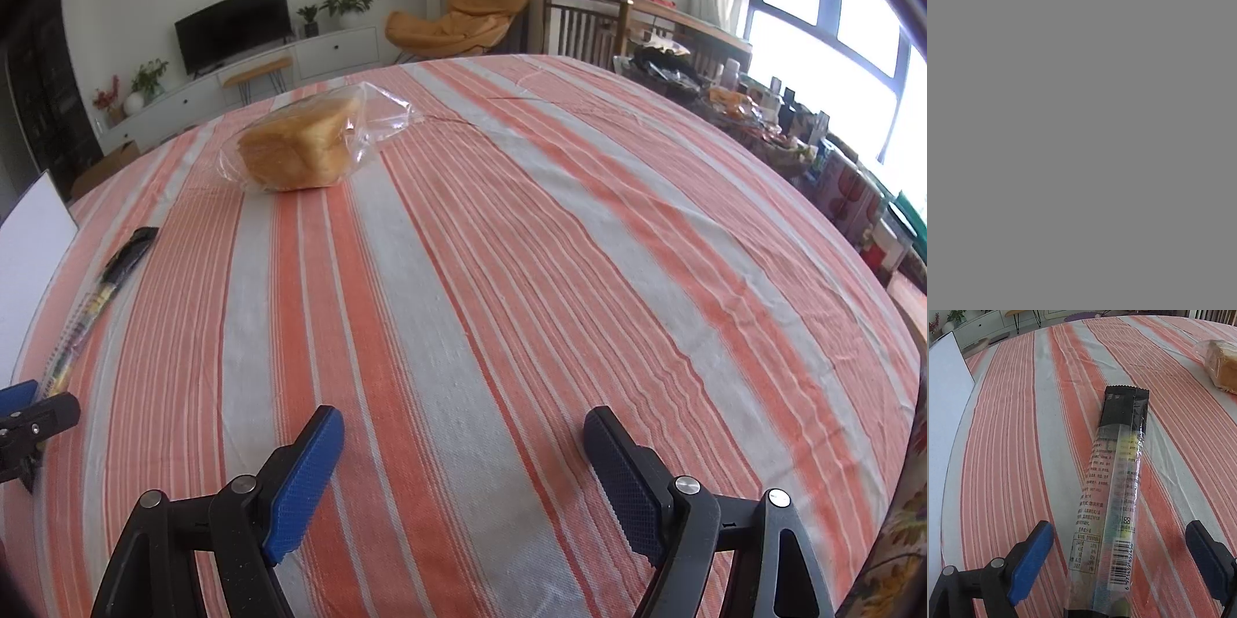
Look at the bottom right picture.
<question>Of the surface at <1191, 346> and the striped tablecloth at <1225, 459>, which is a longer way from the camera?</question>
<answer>The surface at <1191, 346>.</answer>
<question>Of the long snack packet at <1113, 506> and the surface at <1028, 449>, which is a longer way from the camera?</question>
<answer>The surface at <1028, 449>.</answer>
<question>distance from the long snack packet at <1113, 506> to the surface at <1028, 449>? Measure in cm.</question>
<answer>Approximately 8.8 cm.</answer>
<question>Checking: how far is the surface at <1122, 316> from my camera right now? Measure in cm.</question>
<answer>Approximately 35.1 cm.</answer>
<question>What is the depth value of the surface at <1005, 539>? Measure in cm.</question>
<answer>Approximately 12.2 cm.</answer>
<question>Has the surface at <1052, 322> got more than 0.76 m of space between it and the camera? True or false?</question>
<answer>True.</answer>
